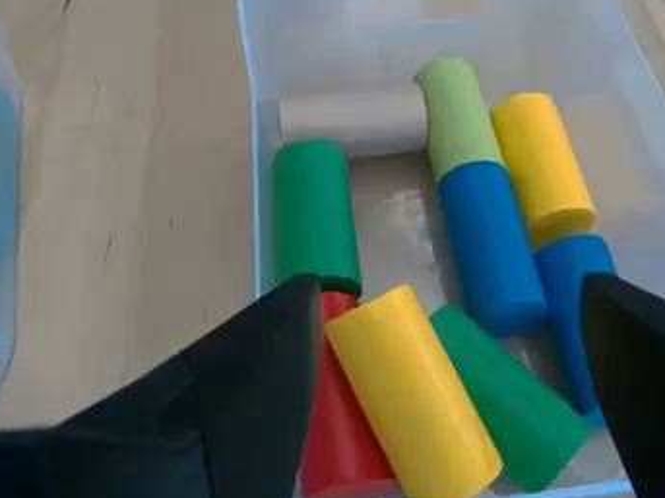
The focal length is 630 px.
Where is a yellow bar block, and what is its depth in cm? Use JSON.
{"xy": [410, 390], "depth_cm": 17.8}
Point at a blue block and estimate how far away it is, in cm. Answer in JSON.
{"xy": [499, 281], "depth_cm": 22.2}
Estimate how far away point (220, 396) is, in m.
0.065
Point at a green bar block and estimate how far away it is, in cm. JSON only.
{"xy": [315, 219], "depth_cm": 22.9}
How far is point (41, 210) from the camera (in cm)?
26.5
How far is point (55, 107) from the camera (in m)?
0.297
